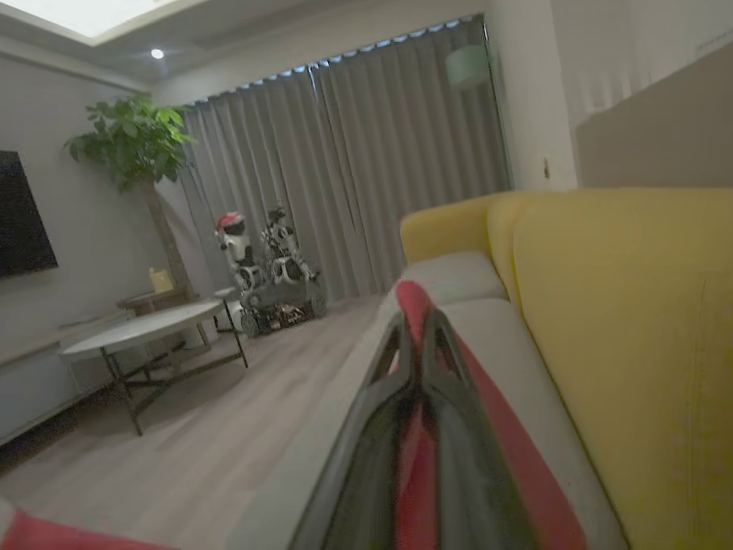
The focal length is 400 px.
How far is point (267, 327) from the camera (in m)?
3.216
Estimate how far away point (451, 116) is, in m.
3.398
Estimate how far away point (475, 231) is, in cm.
265.4
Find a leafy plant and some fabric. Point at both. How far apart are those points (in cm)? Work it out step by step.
Leafy plant: pixel (135, 141), depth ≈ 287.9 cm
Fabric: pixel (730, 331), depth ≈ 31.6 cm
Offset across the image ≈ 258.0 cm
Depth offset = 287.9 - 31.6 = 256.3 cm
Distance = √(offset across the image² + depth offset²) = √(258.0² + 256.3²) = 363.7 cm
